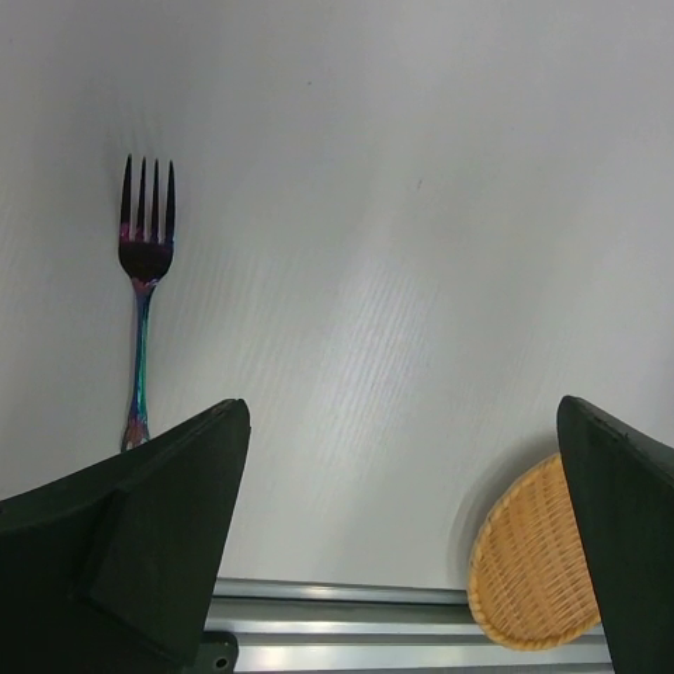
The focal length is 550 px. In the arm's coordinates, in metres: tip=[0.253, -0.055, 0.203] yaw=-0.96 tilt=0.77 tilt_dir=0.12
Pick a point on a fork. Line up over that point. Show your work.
Fork: pixel (145, 252)
Where the gripper would land: (269, 309)
Gap right in the image ≈ -0.063 m
Gap up in the image ≈ 0.036 m
Image right, in the arm's axes = (cos(yaw), sin(yaw)) = (cos(-0.96), sin(-0.96)) = (0.574, -0.819)
Image up, in the arm's axes = (-sin(yaw), cos(yaw)) = (0.819, 0.574)
Move = gap right * image right + gap up * image up = -0.063 * (0.574, -0.819) + 0.036 * (0.819, 0.574) = (-0.007, 0.072) m
New position = tip + move = (0.253, -0.055) + (-0.007, 0.072) = (0.246, 0.017) m
Distance to move = sqrt((-0.007)^2 + 0.072^2) = 0.072 m
Lined up already (within 0.02 m)? 0.072 >= 0.02, so no
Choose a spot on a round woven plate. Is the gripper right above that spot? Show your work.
Round woven plate: pixel (532, 603)
Where the gripper would land: (269, 309)
Gap right in the image ≈ 0.197 m
Gap up in the image ≈ -0.255 m
Image right, in the arm's axes = (cos(yaw), sin(yaw)) = (cos(-0.96), sin(-0.96)) = (0.574, -0.819)
Image up, in the arm's axes = (-sin(yaw), cos(yaw)) = (0.819, 0.574)
Move = gap right * image right + gap up * image up = 0.197 * (0.574, -0.819) + (-0.255) * (0.819, 0.574) = (-0.096, -0.308) m
New position = tip + move = (0.253, -0.055) + (-0.096, -0.308) = (0.157, -0.363) m
Distance to move = sqrt((-0.096)^2 + (-0.308)^2) = 0.323 m
Lined up (within 0.02 m)? 0.323 >= 0.02, so no
